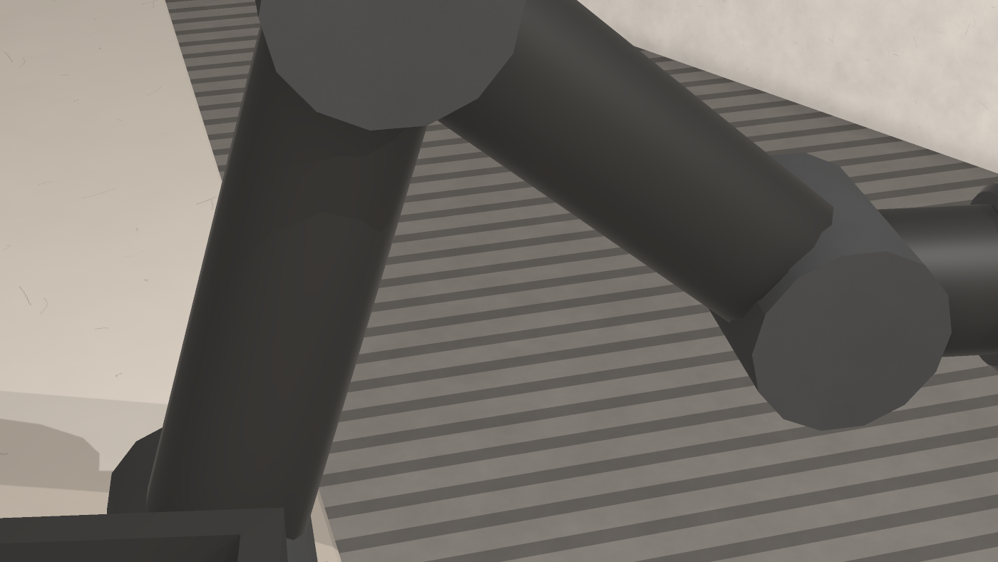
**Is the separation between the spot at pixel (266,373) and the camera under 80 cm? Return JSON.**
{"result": true}

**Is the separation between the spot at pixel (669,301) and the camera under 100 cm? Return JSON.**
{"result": false}

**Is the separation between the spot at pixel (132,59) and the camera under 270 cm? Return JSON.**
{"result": true}

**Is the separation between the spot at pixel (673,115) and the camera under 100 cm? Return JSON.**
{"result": true}

